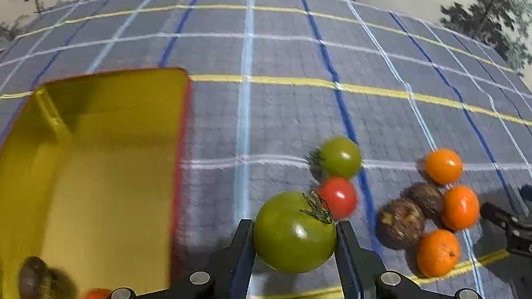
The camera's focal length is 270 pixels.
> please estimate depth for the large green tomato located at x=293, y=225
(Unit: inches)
4.0 in
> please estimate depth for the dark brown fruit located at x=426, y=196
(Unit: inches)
7.9 in
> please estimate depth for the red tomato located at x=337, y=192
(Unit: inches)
7.3 in
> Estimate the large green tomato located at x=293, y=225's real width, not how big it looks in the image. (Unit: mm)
34 mm
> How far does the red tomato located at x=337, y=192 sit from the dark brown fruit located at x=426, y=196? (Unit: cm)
8.3 cm
